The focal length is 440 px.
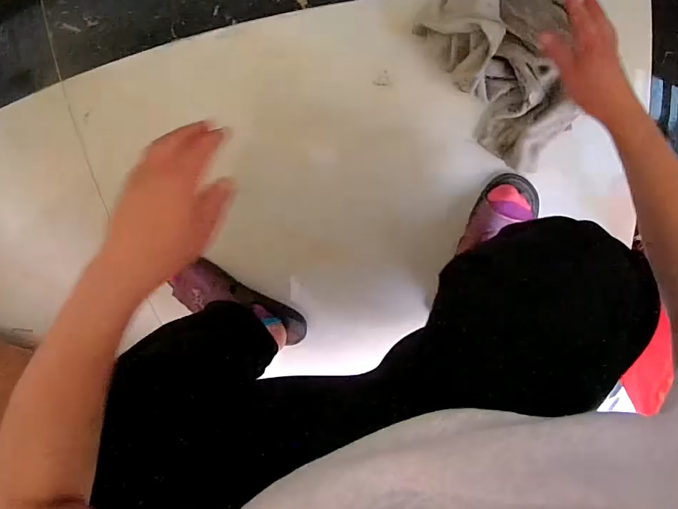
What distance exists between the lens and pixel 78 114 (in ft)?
1.766

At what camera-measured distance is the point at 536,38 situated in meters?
0.387

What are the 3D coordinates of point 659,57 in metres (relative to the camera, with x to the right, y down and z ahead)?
(0.416, -0.247, 0.415)

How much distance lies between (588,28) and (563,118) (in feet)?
0.469

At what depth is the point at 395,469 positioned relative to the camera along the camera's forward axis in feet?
0.783

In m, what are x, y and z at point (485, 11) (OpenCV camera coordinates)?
(0.146, -0.243, 0.376)

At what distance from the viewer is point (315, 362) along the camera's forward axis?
62.1cm

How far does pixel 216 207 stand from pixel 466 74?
29.6cm

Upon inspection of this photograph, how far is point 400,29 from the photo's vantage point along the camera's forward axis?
44.4cm

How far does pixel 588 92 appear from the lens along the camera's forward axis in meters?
0.339

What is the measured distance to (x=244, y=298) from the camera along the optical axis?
25.56 inches

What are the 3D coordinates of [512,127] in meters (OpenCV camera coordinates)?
(0.211, -0.152, 0.491)

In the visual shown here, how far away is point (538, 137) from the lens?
47.4cm

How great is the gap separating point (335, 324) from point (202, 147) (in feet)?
1.419

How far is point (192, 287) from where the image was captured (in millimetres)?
633
